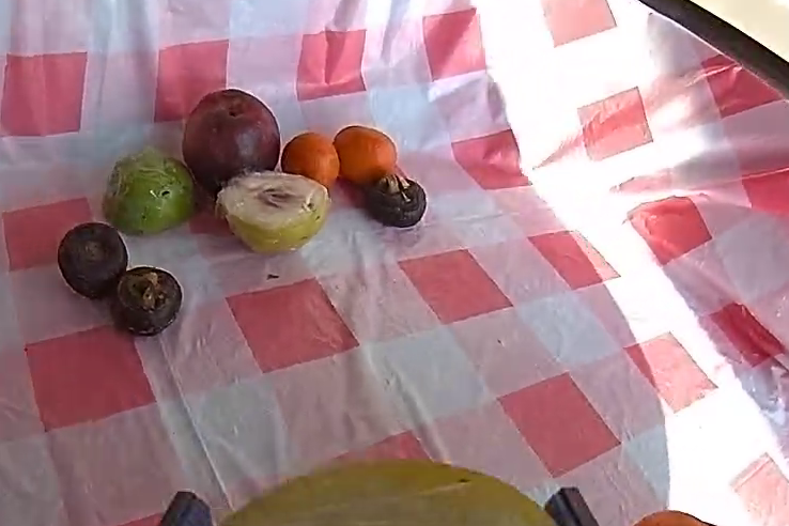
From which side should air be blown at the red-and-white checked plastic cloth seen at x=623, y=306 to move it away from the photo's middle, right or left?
left

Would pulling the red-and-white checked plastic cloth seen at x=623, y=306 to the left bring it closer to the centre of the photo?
yes

